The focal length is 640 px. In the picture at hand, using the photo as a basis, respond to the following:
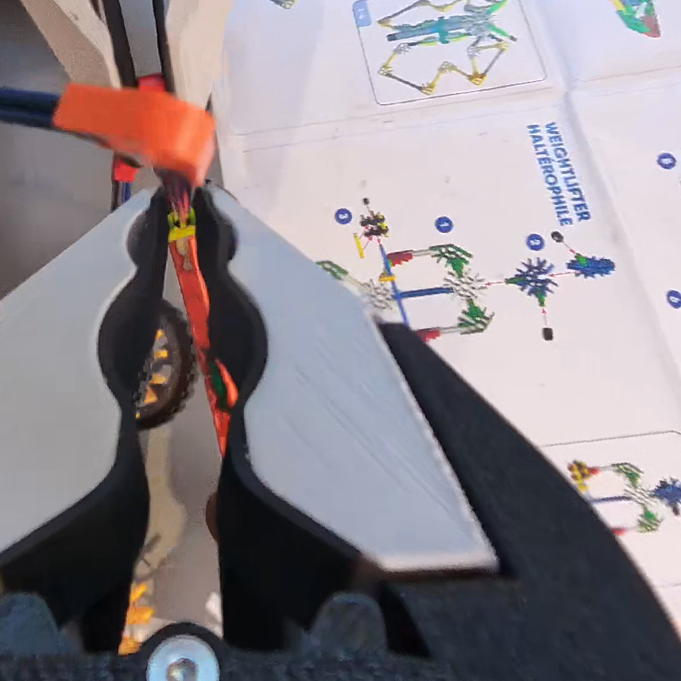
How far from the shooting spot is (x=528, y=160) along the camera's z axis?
0.272 m

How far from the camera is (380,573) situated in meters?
0.069

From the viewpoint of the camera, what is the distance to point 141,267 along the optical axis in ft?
0.334

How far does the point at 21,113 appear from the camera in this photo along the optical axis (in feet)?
0.353

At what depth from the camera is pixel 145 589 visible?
21.9 cm

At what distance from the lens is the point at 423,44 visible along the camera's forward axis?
27.8 centimetres

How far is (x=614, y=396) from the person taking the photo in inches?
10.02

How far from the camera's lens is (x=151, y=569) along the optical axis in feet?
0.722

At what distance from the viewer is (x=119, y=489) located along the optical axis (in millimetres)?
69
